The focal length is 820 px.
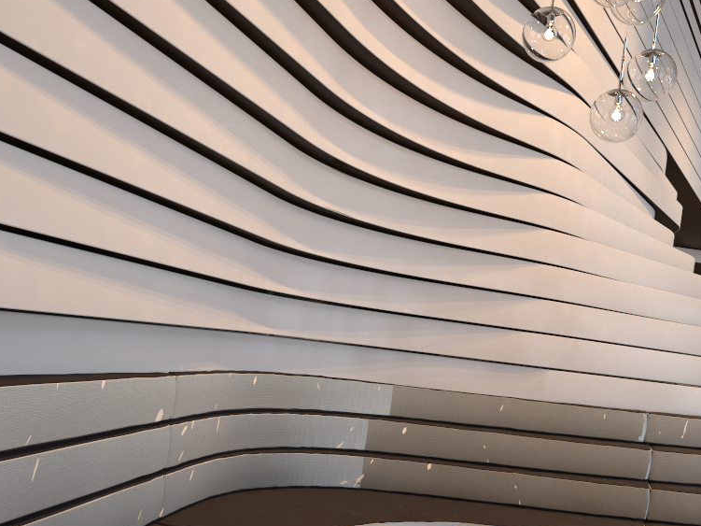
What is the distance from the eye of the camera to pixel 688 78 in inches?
274

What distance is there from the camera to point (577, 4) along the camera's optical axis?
4.21 metres

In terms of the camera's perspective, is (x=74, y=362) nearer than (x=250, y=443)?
Yes

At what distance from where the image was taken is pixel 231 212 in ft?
9.32

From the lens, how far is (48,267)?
2.03 metres

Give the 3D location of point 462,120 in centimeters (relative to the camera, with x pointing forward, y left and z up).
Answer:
(387, -52, 65)

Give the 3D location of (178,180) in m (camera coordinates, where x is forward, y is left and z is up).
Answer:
(2.48, 0.50, 0.24)

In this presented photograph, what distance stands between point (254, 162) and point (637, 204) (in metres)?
3.65

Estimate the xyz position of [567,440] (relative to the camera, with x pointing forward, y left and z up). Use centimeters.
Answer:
(413, -112, -91)

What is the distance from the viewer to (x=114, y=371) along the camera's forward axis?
8.55 ft

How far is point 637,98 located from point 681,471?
237 centimetres

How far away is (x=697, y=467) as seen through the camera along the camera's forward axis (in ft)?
13.8

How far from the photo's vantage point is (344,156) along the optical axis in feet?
11.0

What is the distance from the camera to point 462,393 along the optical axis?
4170 millimetres

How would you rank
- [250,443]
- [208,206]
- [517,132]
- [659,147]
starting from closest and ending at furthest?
[208,206], [250,443], [517,132], [659,147]

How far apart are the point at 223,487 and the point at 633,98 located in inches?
86.5

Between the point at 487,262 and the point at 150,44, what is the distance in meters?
2.32

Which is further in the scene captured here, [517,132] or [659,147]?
[659,147]

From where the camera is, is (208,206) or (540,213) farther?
(540,213)

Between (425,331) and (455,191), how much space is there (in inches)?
27.8

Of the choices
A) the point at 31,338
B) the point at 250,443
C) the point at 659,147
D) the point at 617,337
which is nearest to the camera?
the point at 31,338

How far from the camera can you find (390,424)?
4.03 metres

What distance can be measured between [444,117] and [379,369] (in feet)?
4.11
